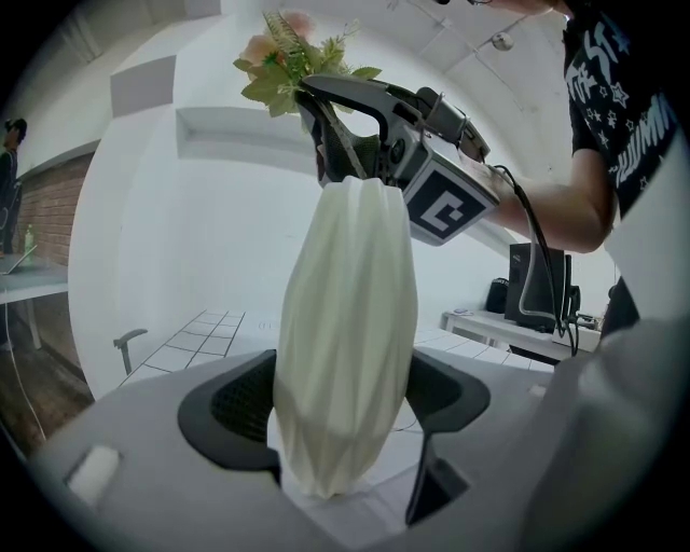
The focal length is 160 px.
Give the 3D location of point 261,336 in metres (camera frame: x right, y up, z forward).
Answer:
(-0.182, -0.144, 0.331)

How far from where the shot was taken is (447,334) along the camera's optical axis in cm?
48.6

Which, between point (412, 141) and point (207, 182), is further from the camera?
point (207, 182)

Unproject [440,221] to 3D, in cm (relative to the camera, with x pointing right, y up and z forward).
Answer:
(6.9, 3.7, 10.2)

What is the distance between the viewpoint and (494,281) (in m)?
1.188

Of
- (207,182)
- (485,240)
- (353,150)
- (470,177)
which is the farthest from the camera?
(485,240)

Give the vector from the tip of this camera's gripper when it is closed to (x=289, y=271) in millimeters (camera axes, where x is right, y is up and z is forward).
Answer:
(-219, 62, 522)

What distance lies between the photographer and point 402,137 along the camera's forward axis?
0.085 m

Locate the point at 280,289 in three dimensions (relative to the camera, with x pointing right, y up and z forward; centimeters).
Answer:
(-24.6, -6.5, 62.5)

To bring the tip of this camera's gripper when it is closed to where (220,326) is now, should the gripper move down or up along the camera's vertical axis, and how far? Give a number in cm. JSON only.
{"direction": "down", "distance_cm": 7.5}

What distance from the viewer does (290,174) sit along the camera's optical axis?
60.8 cm

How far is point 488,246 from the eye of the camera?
3.818 ft

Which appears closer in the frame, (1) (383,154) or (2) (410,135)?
(2) (410,135)

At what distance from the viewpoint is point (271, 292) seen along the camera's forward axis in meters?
0.613

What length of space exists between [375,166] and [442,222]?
0.067 m

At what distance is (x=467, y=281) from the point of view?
1050 millimetres

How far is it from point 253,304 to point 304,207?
44.4cm

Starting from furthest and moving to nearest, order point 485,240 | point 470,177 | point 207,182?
point 485,240, point 207,182, point 470,177

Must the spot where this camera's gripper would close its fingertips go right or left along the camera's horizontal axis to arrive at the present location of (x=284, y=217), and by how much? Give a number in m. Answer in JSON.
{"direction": "left", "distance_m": 0.241}

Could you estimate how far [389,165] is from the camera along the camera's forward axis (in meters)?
0.103

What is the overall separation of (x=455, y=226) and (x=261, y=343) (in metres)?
0.369

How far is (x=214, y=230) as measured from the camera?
0.525 m

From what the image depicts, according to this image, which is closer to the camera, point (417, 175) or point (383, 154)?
point (417, 175)

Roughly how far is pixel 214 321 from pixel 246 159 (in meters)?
0.639

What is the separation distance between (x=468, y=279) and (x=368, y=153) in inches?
52.39

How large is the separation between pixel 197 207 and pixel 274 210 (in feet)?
1.049

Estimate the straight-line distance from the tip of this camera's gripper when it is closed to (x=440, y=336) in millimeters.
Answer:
500
